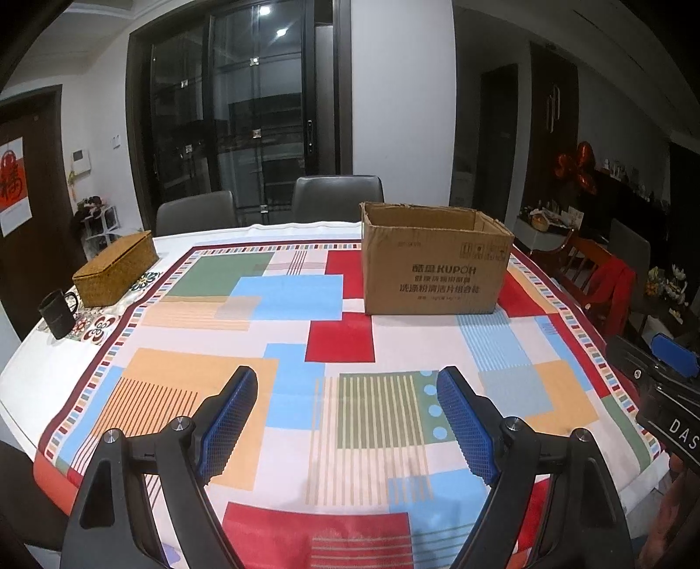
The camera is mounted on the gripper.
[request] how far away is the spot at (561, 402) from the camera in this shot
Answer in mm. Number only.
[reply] 266
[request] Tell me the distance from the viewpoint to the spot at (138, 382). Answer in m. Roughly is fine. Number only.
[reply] 0.30
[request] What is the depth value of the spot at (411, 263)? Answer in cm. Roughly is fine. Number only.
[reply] 38
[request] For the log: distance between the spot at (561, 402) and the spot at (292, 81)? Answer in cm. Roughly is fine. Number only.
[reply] 179
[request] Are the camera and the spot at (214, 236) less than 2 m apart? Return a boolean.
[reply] True
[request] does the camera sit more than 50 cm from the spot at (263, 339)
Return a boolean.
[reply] False
